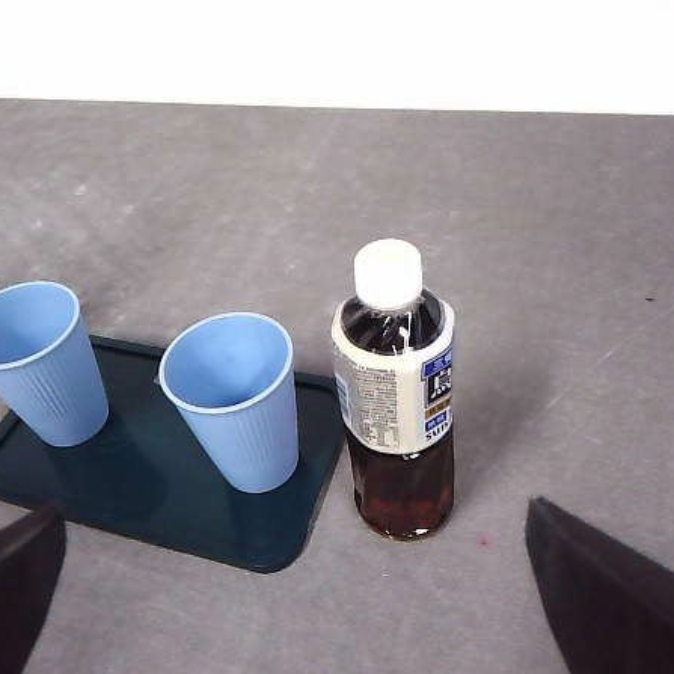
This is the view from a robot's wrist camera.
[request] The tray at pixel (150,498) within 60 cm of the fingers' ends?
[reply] yes
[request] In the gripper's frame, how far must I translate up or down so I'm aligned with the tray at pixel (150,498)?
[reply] 19.0 cm down
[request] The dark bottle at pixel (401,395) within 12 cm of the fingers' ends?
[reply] no
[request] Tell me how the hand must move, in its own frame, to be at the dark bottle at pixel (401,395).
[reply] 5.1 cm to the right; 6.3 cm down; 19.6 cm forward
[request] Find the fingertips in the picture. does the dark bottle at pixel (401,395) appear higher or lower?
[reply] higher
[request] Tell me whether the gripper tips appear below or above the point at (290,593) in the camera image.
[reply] above
